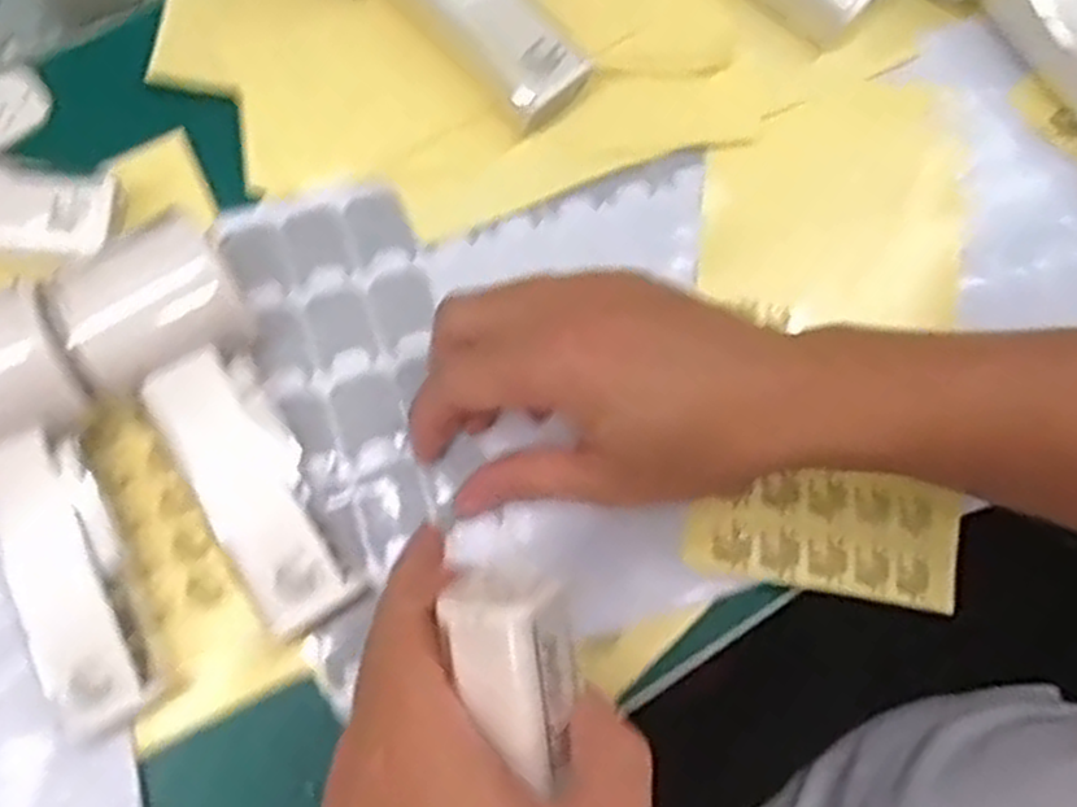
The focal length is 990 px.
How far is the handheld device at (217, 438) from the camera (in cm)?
35.3
